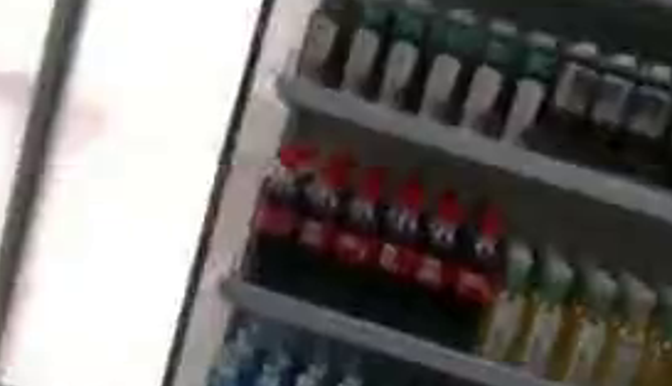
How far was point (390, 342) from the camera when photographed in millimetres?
1352

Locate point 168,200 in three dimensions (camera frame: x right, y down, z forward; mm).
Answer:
(-422, 22, 2083)

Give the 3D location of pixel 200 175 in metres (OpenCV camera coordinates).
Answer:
(-0.338, -0.040, 2.074)

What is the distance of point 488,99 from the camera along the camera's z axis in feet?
4.563

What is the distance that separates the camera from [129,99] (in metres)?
2.092

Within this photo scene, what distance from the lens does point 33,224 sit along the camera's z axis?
2.120 meters

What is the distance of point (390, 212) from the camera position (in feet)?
4.611

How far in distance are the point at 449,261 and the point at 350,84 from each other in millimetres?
348

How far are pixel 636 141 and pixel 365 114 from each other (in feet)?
1.527

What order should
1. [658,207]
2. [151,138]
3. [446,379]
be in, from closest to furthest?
[658,207], [446,379], [151,138]

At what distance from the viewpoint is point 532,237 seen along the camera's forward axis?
5.548 ft

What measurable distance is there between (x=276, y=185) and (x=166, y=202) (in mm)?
738

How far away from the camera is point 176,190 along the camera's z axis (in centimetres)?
208.1

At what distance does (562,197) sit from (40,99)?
1.301 m

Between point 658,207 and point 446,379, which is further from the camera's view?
point 446,379

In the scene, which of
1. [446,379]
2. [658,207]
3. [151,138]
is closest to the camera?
[658,207]

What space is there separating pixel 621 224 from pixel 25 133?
1.451 metres

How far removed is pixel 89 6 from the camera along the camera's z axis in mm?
2102

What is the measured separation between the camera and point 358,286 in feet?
4.617

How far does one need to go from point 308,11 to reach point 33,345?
1.222m

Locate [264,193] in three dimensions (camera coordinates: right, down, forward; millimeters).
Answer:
(-124, 2, 1439)

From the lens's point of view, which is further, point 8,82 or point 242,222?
point 8,82

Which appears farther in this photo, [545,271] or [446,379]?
[446,379]
